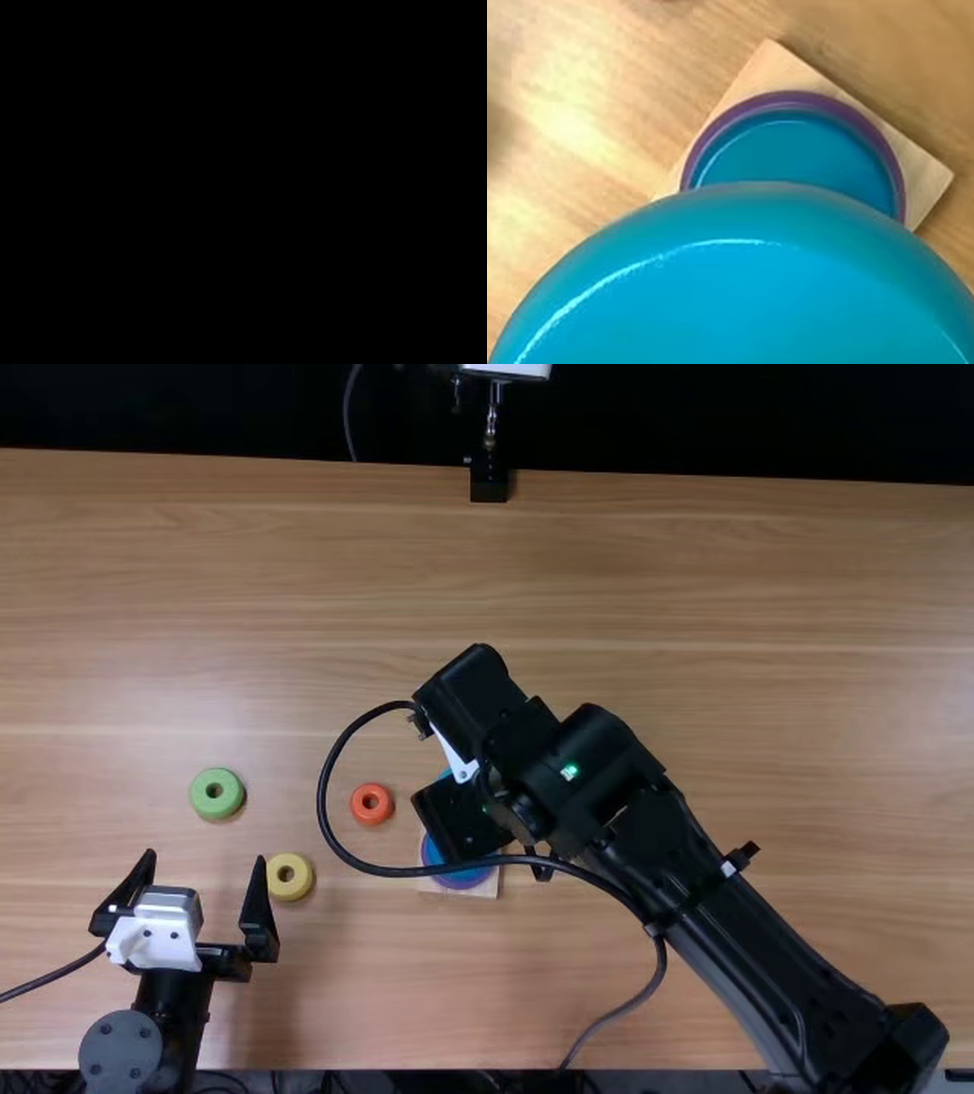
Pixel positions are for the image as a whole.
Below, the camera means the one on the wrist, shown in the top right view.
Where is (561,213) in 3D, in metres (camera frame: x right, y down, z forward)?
(-0.068, 0.013, 0.296)

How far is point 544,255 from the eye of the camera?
29.9 cm

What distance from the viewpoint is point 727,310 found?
7.3 cm

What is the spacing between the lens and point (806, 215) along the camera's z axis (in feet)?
0.25

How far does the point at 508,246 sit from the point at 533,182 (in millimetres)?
29

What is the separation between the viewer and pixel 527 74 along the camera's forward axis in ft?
0.95

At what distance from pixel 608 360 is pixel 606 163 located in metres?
0.22

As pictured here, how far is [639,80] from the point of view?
0.935ft

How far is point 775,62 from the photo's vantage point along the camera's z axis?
25.9cm

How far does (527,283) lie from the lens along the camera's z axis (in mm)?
302

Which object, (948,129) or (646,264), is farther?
(948,129)

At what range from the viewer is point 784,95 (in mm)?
251

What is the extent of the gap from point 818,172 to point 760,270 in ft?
0.49

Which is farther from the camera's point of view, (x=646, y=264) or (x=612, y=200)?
(x=612, y=200)

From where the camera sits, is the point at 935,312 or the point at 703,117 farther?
the point at 703,117

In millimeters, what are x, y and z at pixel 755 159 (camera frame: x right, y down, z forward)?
(8, -7, 223)
